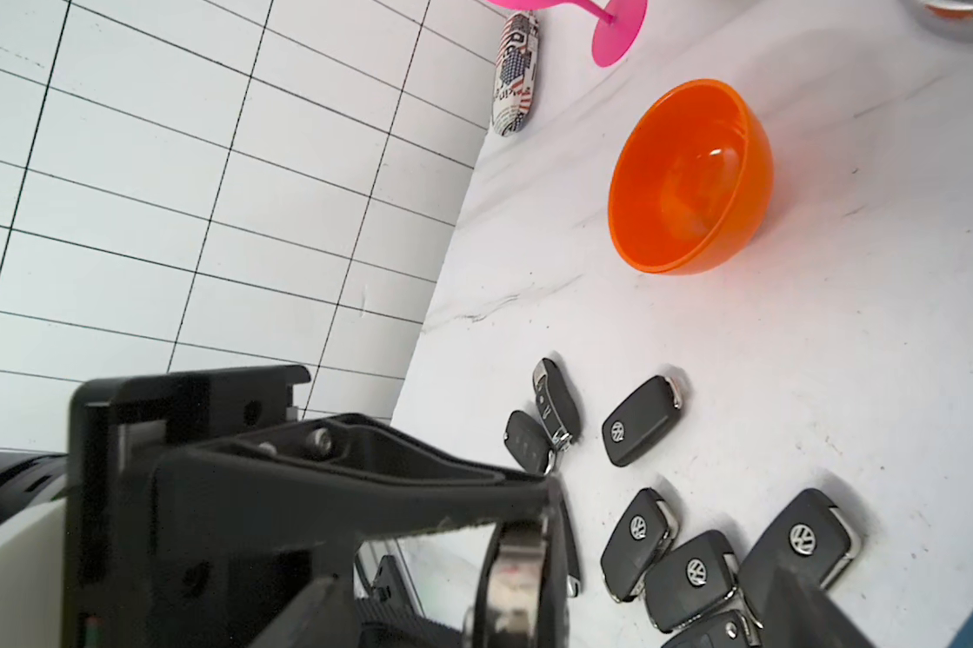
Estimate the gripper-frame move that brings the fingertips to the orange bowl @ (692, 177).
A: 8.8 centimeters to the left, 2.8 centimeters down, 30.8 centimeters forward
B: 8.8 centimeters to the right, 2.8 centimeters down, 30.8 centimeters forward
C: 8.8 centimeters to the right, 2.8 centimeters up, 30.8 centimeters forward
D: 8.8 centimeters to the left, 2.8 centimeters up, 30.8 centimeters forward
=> B
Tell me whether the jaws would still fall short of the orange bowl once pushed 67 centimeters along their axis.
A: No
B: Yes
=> A
